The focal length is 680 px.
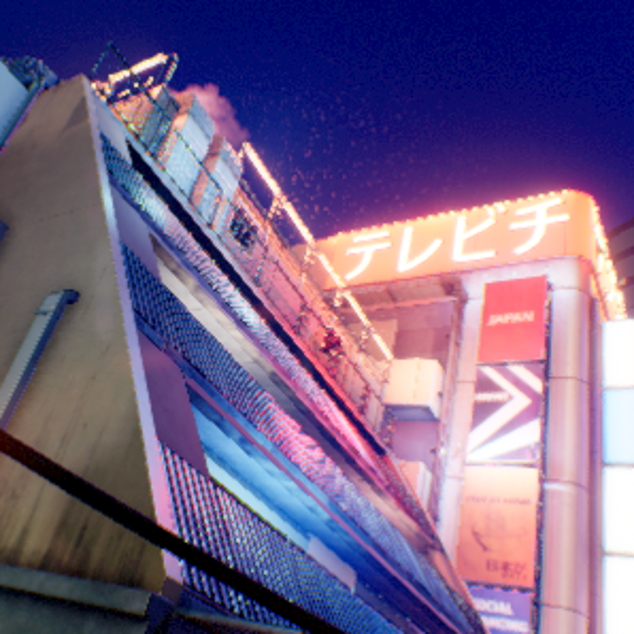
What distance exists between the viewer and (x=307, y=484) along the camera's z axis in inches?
453

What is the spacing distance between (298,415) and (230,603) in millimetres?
10457

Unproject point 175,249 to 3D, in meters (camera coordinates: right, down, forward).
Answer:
(-2.64, -1.21, 12.24)

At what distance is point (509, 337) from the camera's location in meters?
30.2

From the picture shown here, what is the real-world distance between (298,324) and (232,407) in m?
10.4

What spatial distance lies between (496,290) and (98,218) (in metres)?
25.1

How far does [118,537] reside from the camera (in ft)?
18.6

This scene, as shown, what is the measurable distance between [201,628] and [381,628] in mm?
5607

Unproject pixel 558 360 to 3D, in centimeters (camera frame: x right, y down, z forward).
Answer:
(962, 185, 2962)

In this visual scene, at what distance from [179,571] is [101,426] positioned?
73.1 inches

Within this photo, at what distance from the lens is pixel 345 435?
17.8 metres

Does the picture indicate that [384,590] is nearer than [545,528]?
Yes

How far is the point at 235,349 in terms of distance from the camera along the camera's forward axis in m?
14.6

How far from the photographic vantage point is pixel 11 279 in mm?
9416

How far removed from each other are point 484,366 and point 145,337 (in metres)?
23.4

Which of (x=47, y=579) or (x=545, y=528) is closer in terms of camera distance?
(x=47, y=579)

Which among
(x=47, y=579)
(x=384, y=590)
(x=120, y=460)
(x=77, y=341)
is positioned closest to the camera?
(x=47, y=579)

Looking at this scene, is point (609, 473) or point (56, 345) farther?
point (609, 473)

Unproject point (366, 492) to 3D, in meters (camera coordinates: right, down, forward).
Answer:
(1.30, 5.05, 19.74)

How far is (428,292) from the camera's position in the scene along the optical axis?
107 ft

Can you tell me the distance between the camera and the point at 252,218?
1998 centimetres

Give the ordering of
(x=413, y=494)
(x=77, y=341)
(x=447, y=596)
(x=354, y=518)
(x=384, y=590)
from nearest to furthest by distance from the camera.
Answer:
(x=77, y=341)
(x=354, y=518)
(x=384, y=590)
(x=447, y=596)
(x=413, y=494)

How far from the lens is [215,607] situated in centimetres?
589
